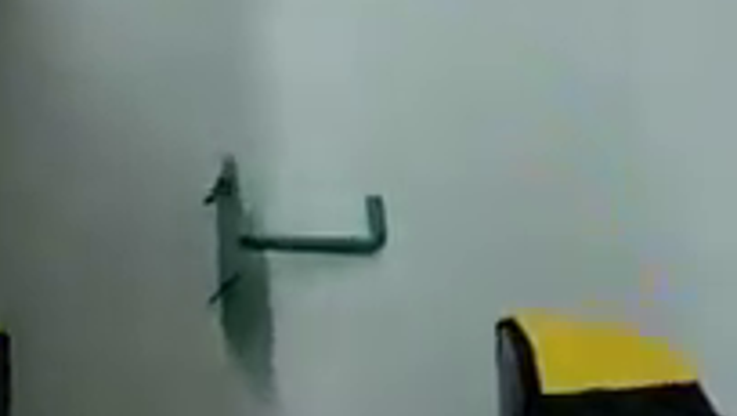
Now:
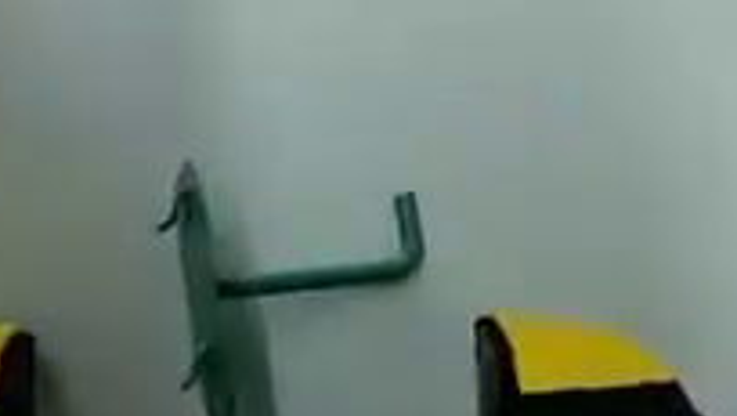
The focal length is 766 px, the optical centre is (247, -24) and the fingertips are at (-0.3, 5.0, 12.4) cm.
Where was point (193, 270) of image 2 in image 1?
[225, 230]
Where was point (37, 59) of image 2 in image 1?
[127, 104]
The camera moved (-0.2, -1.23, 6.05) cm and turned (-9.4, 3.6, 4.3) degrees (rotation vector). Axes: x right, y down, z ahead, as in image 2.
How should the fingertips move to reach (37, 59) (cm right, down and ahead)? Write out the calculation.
Same point in image 1: (127, 104)
Lens distortion: small
Without the rotation = (127, 104) rotated by (9.4, -3.6, -4.3) degrees = (84, -12)
Shift in y = -12 - 59 = -71 px
Pixels from centre = -12 - (-24) = 12 px
Depth = (focal length × move down - pixels from centre × move ahead) / shift = (766 × (-1.23) - 12 × 6.05) / (-71) = (-942.18 - 72.6) / (-71) = -1014.78 / (-71) = 14.3 cm
Right of the camera = (x - centre x) × depth / focal length = (37 - 247) × 14.3 / 766 = -3.9 cm
Down from the camera = (y - centre y) × depth / focal length = (59 - (-24)) × 14.3 / 766 = 1.5 cm
From the fingertips = (right, down, depth) - fingertips = (-3.9, 1.5, 14.3) - (-0.3, 5.0, 12.4) = (-3.6, -3.5, 1.9) cm
Between the fingers? no
